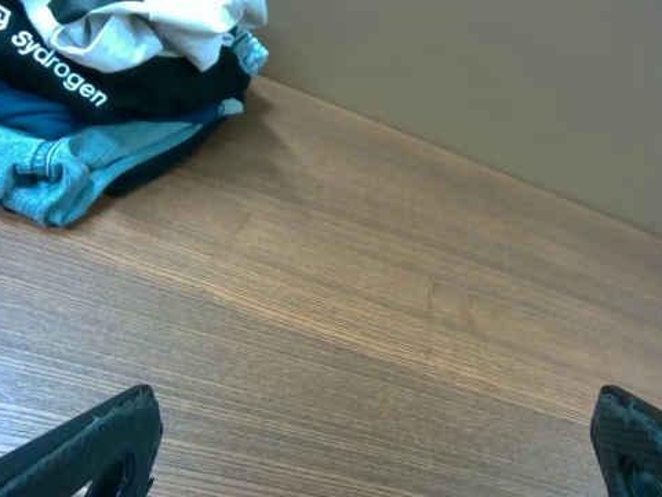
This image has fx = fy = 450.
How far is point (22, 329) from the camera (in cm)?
23.7
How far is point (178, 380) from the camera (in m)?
0.247
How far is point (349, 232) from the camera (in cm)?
40.1
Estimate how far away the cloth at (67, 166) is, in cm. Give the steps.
Actual span ≈ 5.9 cm
Edge pixels: (65, 223), (69, 135)
Span in the image = √((69 - 65)² + (223 - 135)²) = 88 px
Distance from the camera = focal length · actual span / span in the image = 450 · 5.9 / 88 = 30.2 cm
